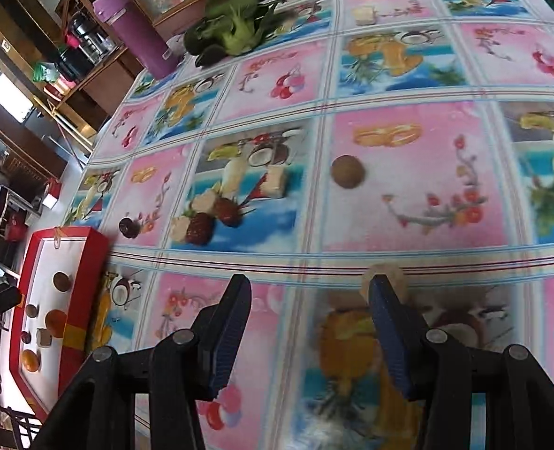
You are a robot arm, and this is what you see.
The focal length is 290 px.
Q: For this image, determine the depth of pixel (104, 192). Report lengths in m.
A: 0.38 m
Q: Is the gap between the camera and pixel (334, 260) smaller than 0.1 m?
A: no
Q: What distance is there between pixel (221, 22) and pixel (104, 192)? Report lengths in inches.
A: 12 in
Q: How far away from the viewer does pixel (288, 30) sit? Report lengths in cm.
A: 36 cm
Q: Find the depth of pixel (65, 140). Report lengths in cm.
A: 185 cm
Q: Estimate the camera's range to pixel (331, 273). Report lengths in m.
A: 0.18 m
